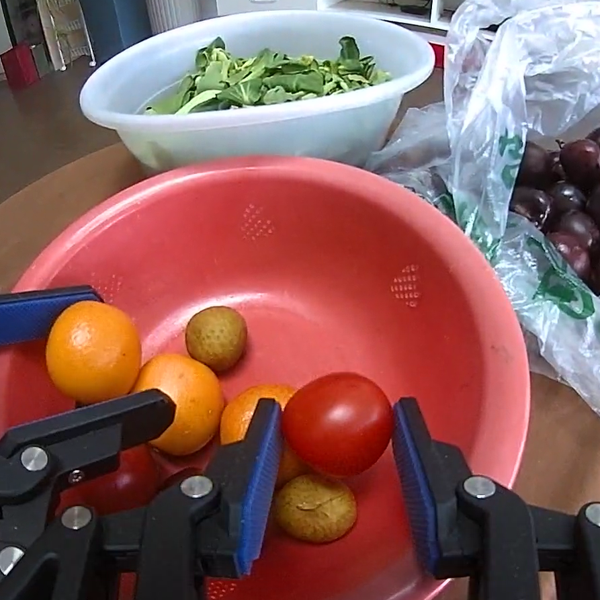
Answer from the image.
**will need to grip the red tomato at (339, 420), how wide is it
Measure in centimetres. Answer in a sentence.**
The breadth of the red tomato at (339, 420) is about 3.0 cm.

**Can you see whether the red bowl at (343, 271) or the red tomato at (339, 420) is farther from the camera? Answer in a sentence.**
Between the red bowl at (343, 271) and the red tomato at (339, 420), the greater distance from the camera belongs to the red bowl.

